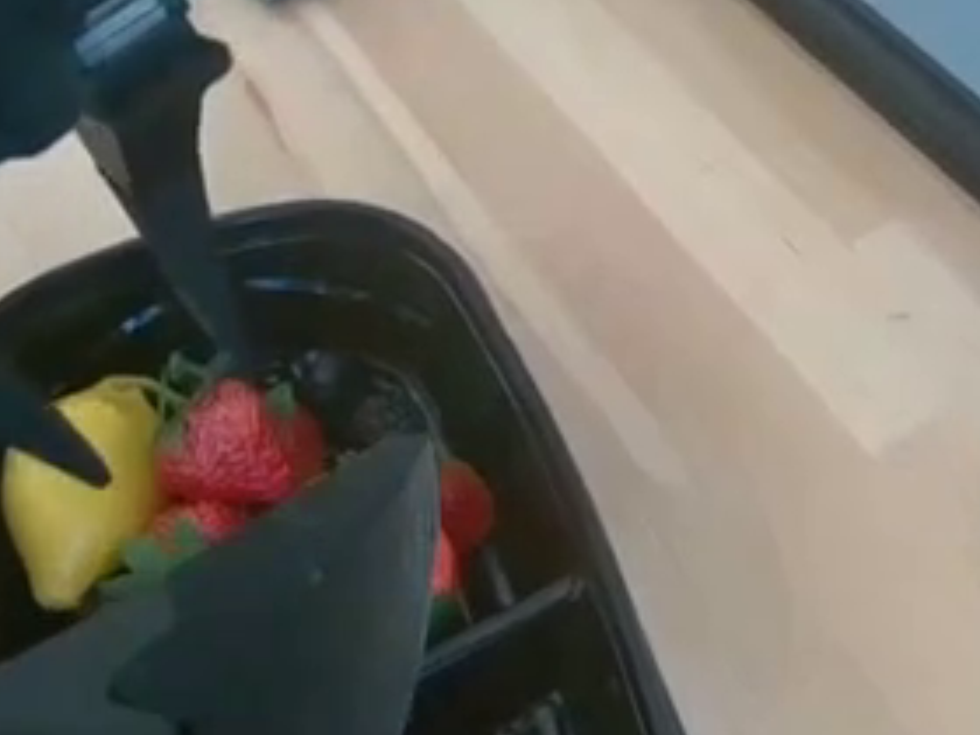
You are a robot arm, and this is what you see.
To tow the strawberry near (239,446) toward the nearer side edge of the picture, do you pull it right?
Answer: no
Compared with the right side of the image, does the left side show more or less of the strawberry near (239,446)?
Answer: more
